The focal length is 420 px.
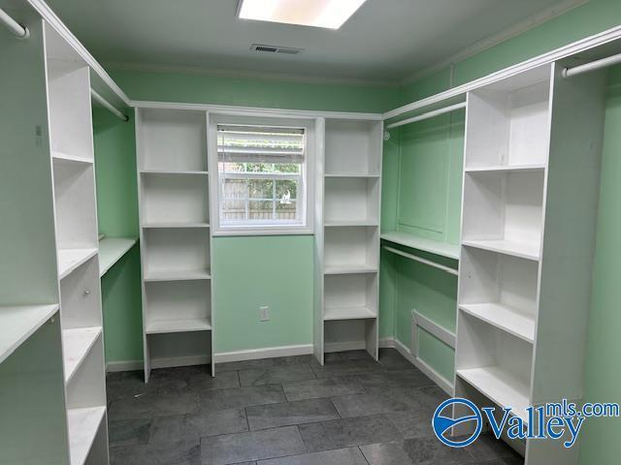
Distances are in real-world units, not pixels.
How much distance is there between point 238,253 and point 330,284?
918 mm

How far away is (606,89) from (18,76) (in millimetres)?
2453

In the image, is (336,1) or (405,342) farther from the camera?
(405,342)

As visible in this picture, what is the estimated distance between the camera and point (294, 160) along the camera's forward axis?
3.86m

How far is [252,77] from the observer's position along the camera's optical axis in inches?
144

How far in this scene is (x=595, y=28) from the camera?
81.2 inches

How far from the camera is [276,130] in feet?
12.4

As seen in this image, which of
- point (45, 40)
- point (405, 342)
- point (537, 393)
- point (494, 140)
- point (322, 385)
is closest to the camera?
point (45, 40)

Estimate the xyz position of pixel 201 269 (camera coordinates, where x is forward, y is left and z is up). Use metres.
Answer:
(3.65, 0.94, -0.32)

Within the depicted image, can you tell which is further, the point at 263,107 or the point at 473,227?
the point at 263,107

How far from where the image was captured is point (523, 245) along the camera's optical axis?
7.86ft

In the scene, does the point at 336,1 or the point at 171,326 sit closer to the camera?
the point at 336,1

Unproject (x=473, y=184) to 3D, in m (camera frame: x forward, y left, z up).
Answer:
(2.55, -0.99, 0.29)

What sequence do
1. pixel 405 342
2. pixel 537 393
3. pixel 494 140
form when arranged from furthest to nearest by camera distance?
1. pixel 405 342
2. pixel 494 140
3. pixel 537 393

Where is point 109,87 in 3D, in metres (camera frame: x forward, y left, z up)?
(2.56, 1.22, 0.88)

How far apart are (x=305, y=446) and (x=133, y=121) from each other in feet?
9.03

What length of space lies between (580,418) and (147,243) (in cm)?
319

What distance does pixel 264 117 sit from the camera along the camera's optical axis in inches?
143

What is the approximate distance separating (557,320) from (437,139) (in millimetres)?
1788

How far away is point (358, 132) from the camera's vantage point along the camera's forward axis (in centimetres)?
393

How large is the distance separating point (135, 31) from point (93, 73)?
2.40 feet

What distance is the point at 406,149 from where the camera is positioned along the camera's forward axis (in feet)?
12.8

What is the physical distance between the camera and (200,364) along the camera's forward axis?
12.2 feet
